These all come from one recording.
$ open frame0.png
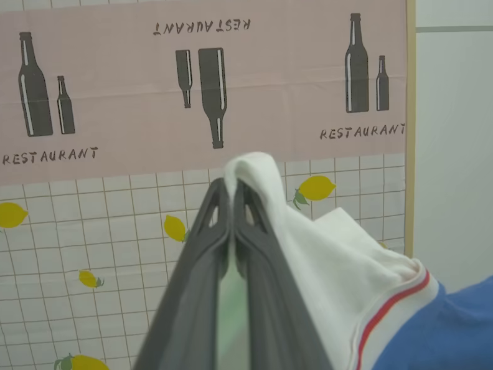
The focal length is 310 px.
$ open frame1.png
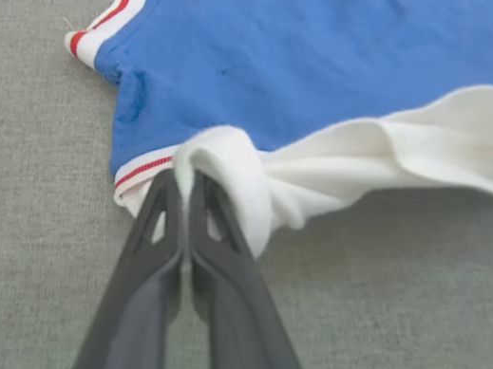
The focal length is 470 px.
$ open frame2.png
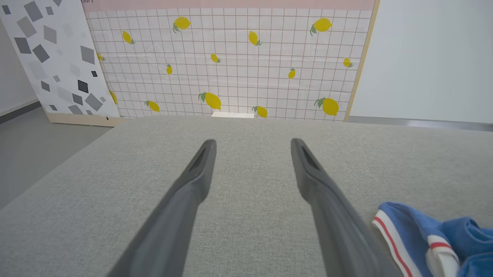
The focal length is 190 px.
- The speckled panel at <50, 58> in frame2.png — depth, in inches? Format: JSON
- {"result_in": 38}
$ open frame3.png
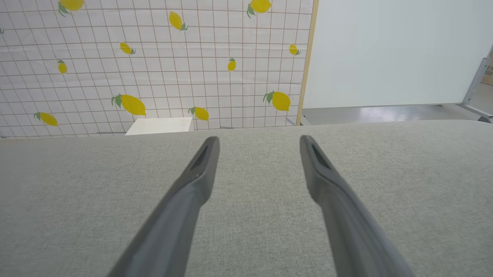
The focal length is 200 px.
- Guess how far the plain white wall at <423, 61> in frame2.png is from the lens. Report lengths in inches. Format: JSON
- {"result_in": 36}
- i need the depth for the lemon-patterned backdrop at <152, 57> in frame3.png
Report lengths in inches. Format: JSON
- {"result_in": 28}
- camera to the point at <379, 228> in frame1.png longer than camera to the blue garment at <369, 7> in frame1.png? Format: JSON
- {"result": false}
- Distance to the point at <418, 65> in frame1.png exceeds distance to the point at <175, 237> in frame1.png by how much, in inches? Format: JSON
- {"result_in": 6}
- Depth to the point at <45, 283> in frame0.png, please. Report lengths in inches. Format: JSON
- {"result_in": 22}
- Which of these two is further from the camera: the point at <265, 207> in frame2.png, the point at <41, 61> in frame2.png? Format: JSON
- {"result": "point at <41, 61> in frame2.png"}
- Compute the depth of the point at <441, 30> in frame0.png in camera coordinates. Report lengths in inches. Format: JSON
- {"result_in": 30}
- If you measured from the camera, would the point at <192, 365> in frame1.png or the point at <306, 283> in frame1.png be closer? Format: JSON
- {"result": "point at <192, 365> in frame1.png"}
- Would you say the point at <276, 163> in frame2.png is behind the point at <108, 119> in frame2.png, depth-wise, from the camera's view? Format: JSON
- {"result": false}
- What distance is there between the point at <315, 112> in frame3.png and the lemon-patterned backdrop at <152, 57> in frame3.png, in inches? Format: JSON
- {"result_in": 34}
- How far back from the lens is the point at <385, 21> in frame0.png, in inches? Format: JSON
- {"result_in": 22}
